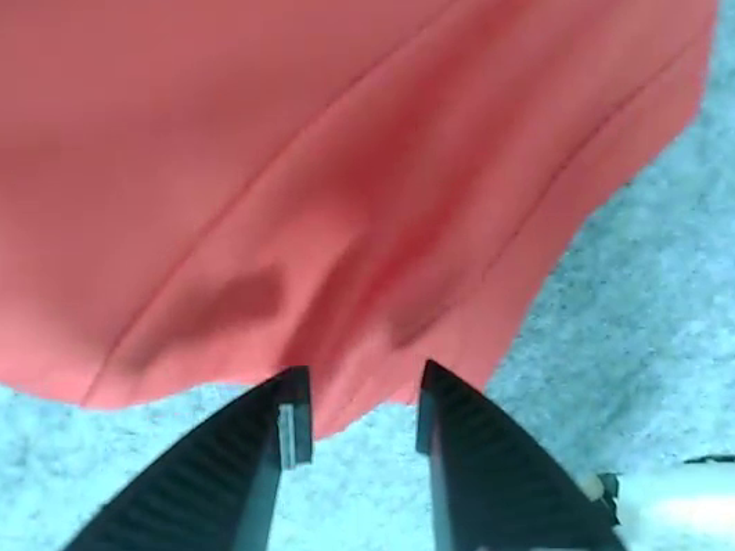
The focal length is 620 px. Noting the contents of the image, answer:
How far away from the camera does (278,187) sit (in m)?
0.12

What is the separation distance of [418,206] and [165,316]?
5.7cm

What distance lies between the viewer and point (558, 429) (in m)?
0.19

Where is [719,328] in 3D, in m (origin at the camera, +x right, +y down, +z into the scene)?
(0.099, 0.015, 0.181)

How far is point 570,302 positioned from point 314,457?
0.08 metres

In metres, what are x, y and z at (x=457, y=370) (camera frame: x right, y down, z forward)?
(0.023, 0.024, 0.162)

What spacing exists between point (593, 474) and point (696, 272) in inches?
3.06

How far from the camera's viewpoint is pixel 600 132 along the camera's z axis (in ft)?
0.43

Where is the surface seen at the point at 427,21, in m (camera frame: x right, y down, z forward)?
(0.010, -0.044, 0.109)

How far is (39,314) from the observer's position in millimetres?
119

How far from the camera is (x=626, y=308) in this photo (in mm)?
166

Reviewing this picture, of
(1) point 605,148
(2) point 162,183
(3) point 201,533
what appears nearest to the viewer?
(3) point 201,533

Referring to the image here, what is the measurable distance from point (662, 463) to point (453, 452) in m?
0.14

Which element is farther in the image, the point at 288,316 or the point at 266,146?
the point at 288,316

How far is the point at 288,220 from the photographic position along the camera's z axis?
12.4cm

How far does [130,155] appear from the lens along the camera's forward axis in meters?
0.11

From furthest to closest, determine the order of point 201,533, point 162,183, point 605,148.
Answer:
point 605,148 → point 162,183 → point 201,533

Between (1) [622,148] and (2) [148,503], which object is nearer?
(2) [148,503]

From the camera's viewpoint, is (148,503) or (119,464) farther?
(119,464)

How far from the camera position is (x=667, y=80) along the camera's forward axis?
0.419 feet

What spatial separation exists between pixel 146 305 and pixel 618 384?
13.4 cm

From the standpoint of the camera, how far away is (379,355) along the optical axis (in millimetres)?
145

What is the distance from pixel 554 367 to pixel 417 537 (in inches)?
2.98
